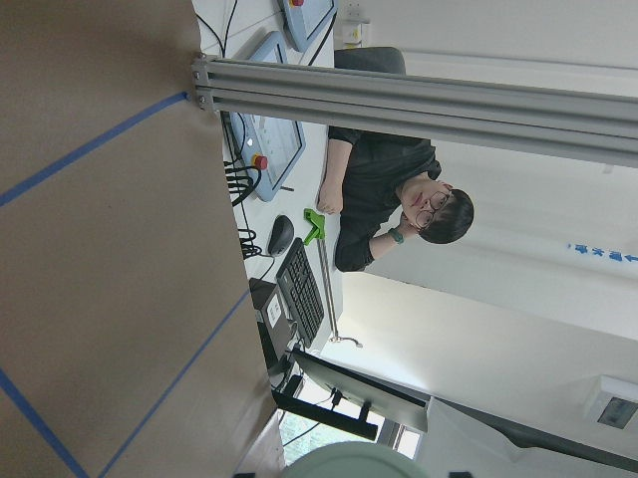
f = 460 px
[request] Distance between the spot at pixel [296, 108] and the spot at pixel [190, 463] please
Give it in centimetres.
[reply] 63.8 cm
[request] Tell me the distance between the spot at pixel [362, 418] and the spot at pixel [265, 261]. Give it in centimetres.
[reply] 49.6 cm
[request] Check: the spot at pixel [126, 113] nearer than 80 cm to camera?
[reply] yep
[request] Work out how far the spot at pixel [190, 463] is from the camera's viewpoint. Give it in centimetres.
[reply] 81.1 cm
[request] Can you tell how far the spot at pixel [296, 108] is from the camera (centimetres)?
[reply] 56.5 cm
